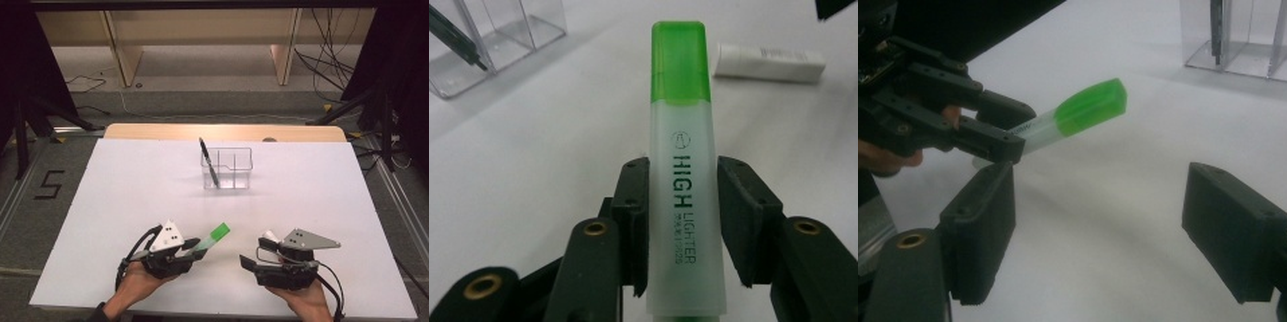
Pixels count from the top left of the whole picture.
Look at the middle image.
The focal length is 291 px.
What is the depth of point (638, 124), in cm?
20.8
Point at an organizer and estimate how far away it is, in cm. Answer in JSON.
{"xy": [476, 46], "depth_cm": 21.3}
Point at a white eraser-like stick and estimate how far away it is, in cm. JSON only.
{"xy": [767, 62], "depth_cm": 22.7}
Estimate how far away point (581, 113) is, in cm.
21.3
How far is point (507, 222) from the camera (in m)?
0.158
